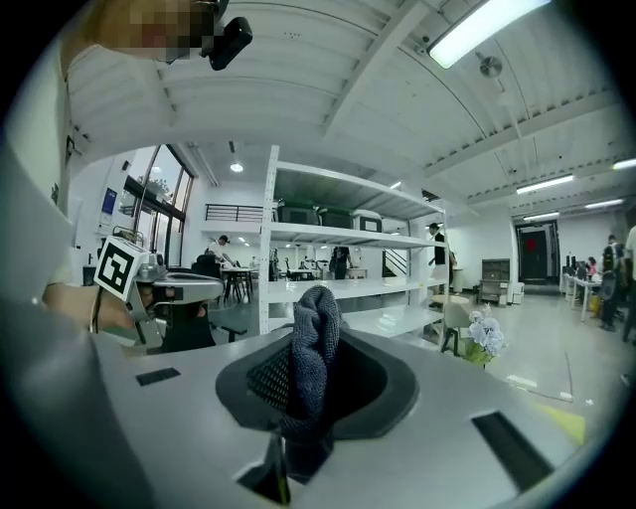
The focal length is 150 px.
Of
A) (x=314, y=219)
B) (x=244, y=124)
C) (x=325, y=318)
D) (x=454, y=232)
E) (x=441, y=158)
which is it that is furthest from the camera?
(x=454, y=232)

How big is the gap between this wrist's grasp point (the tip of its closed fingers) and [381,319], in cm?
161.9

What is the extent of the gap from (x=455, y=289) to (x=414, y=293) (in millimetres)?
3306

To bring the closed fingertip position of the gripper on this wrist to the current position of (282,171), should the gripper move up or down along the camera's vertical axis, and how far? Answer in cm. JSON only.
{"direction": "up", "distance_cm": 63.0}

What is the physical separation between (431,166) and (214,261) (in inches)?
153.25

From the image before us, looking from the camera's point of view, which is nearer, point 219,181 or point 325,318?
point 325,318

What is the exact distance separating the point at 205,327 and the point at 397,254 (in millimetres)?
5617

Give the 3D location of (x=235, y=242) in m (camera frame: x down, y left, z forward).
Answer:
(-0.538, 3.836, 6.326)

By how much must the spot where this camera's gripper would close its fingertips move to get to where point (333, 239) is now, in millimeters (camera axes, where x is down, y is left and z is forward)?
(-191, -141, 1282)

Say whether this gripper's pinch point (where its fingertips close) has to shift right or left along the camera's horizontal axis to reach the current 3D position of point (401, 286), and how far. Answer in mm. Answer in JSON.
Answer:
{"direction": "right", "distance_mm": 712}

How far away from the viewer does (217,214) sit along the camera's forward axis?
19.729 feet

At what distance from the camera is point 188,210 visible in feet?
16.037

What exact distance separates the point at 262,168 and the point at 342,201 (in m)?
5.420

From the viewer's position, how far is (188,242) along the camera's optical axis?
4842 mm

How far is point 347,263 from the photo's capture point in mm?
4829

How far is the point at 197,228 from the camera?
5336mm

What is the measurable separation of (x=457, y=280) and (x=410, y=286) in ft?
13.575

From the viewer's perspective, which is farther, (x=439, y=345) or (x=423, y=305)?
(x=423, y=305)

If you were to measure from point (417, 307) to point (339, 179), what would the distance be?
192.4 cm

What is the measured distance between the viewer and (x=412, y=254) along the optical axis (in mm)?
1970

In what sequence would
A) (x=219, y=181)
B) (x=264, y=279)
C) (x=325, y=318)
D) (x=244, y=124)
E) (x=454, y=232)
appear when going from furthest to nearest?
(x=219, y=181) → (x=454, y=232) → (x=244, y=124) → (x=264, y=279) → (x=325, y=318)

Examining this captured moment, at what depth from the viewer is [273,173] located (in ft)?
2.844

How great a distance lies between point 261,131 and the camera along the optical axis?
4.417 feet

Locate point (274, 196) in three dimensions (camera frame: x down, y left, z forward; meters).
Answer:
(-0.564, 0.434, 1.387)

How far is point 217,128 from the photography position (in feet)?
3.855

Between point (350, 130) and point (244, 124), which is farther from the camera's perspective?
point (350, 130)

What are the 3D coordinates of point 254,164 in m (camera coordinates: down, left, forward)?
(-3.461, 2.483, 5.058)
